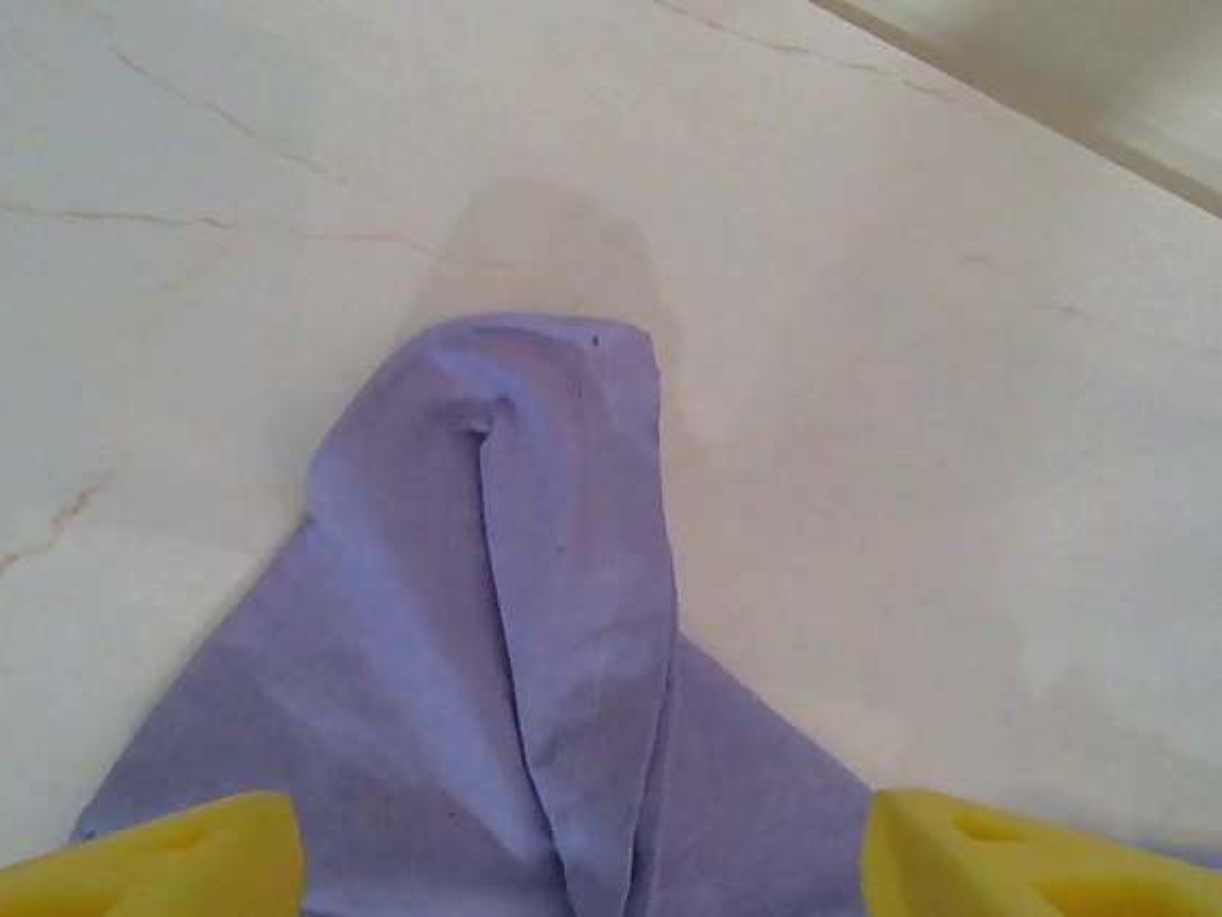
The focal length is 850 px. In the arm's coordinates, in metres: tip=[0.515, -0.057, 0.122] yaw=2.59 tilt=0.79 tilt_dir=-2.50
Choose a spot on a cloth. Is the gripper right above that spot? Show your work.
Cloth: pixel (569, 833)
Going straight down, the gripper lands at: (424, 796)
Gap right in the picture ~ 0.032 m
Gap up in the picture ~ -0.008 m
Picture right, in the arm's axes = (cos(yaw), sin(yaw)) = (cos(2.59), sin(2.59)) = (-0.852, 0.524)
Picture up, in the arm's axes = (-sin(yaw), cos(yaw)) = (-0.524, -0.852)
Move = gap right * picture right + gap up * picture up = 0.032 * (-0.852, 0.524) + (-0.008) * (-0.524, -0.852) = (-0.023, 0.024) m
Target = tip + move = (0.515, -0.057) + (-0.023, 0.024) = (0.492, -0.033) m
Length of the move = sqrt((-0.023)**2 + 0.024**2) = 0.033 m
Lined up (within 0.02 m)? 0.033 >= 0.02, so no
